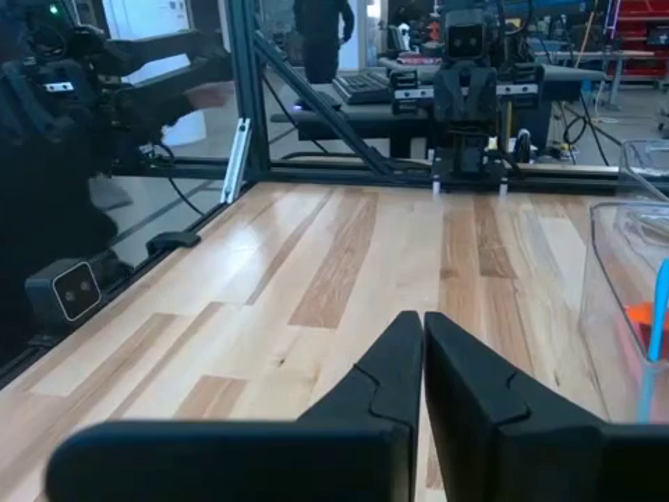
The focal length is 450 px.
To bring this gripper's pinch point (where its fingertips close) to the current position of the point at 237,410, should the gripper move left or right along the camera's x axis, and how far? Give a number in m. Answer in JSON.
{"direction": "left", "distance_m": 0.090}

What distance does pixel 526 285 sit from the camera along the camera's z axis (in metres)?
0.46

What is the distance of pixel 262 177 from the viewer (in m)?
0.81

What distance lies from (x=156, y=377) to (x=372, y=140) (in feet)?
2.71

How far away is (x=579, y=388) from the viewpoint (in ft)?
1.06

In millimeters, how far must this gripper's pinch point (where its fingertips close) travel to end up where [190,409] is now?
276

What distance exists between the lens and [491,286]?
0.46 metres

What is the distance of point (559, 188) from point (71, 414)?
0.70 metres

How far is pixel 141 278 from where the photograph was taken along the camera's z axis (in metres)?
0.51

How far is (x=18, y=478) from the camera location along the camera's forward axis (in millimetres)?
293

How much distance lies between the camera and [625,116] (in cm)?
429.2

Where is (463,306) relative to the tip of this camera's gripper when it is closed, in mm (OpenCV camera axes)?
(104, 34, 323)

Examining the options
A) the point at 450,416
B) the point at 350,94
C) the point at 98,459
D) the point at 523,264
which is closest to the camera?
the point at 98,459

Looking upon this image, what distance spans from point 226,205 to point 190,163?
0.730ft

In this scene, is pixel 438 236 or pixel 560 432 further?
pixel 438 236

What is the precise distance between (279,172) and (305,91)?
14.7cm

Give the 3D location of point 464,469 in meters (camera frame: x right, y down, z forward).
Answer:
(0.020, 0.033, 0.067)

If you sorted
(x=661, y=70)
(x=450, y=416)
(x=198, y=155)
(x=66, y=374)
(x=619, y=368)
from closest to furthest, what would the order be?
(x=450, y=416) → (x=619, y=368) → (x=66, y=374) → (x=198, y=155) → (x=661, y=70)

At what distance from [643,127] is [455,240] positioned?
4576 millimetres

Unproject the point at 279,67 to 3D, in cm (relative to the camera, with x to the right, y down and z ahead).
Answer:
(-8.4, -29.0, 73.0)

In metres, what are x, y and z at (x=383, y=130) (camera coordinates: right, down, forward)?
(0.119, -0.283, 1.060)

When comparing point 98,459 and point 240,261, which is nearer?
point 98,459

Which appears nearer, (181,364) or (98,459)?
(98,459)

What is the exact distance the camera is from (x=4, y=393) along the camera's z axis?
0.36 metres

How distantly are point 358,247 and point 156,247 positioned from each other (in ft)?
0.82

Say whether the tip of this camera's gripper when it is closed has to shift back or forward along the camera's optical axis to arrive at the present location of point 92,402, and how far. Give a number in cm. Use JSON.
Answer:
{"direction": "forward", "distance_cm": 24.1}

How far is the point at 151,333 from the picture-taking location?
421 millimetres
